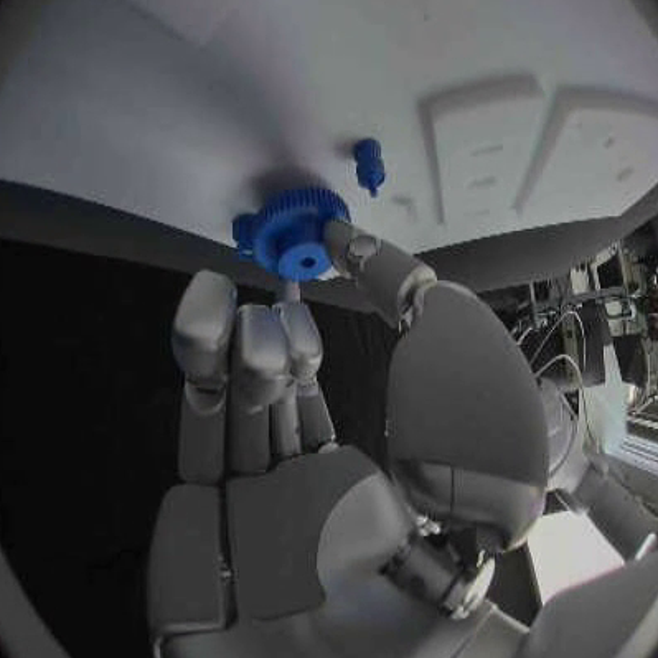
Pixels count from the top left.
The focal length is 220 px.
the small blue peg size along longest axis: 0.9 inches
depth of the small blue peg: 3.6 inches
